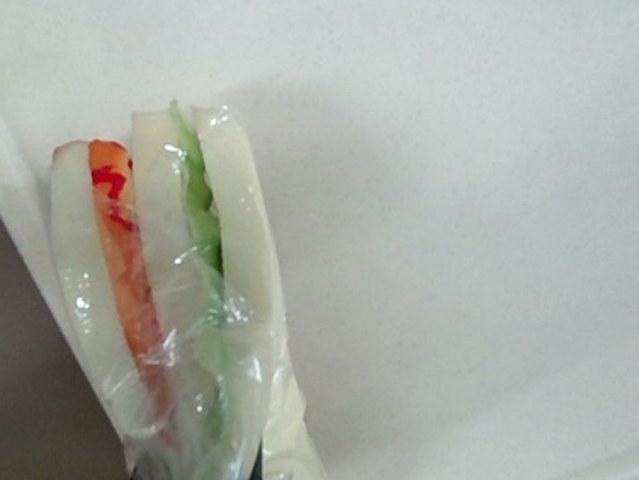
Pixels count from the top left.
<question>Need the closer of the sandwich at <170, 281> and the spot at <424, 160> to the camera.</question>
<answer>the sandwich at <170, 281></answer>
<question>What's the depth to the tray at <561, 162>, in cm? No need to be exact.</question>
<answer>roughly 22 cm</answer>
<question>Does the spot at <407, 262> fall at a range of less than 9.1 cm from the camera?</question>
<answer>no</answer>
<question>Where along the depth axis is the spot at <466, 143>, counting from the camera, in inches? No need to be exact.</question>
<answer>roughly 8 in</answer>
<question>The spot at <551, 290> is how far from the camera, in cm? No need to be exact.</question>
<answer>roughly 23 cm</answer>
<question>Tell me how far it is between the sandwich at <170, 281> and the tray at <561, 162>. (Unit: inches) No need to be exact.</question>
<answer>roughly 5 in</answer>
